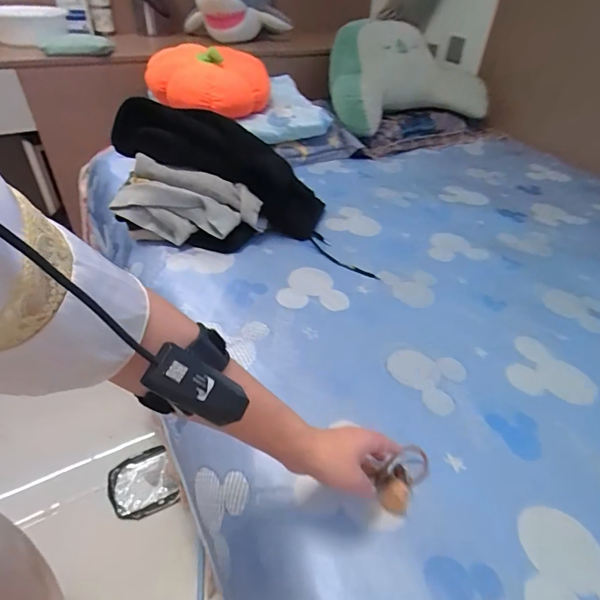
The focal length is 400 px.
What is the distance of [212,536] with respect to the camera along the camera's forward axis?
521mm

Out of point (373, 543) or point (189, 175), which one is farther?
point (189, 175)

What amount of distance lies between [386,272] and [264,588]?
1.915 feet

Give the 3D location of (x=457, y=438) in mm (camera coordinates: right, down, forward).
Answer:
(210, 185, 539)

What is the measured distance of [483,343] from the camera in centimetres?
68.9

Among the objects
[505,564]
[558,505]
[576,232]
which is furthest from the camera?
[576,232]

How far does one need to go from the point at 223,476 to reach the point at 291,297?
0.34 metres

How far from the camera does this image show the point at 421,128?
57.07 inches

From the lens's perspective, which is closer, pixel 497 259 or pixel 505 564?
pixel 505 564

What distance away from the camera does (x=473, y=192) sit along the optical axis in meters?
1.15

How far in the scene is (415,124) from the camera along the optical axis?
1.45 meters

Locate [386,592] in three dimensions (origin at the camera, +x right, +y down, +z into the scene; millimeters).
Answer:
(87, 293, 406)

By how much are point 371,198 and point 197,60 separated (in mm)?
631

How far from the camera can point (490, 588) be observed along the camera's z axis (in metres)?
0.41

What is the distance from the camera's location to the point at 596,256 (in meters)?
0.93

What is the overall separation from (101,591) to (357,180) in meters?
1.19

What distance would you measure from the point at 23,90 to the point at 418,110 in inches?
48.78

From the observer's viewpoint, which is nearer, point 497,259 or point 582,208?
point 497,259

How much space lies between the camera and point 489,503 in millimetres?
476

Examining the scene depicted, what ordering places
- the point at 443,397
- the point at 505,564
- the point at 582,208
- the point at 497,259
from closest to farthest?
the point at 505,564 < the point at 443,397 < the point at 497,259 < the point at 582,208

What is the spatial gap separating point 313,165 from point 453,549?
1.07m

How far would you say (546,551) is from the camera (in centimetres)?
43.9

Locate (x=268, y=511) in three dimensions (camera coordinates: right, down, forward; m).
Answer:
(-0.037, 0.246, 0.469)
